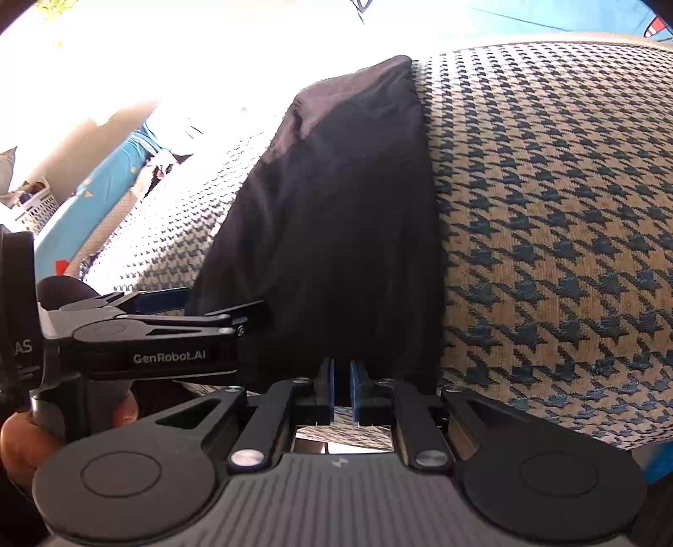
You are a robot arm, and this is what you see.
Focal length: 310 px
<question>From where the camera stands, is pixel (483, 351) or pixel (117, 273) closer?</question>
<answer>pixel (483, 351)</answer>
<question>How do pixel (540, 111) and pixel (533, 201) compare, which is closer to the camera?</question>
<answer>pixel (533, 201)</answer>
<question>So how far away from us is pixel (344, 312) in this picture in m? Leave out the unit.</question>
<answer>0.184</answer>
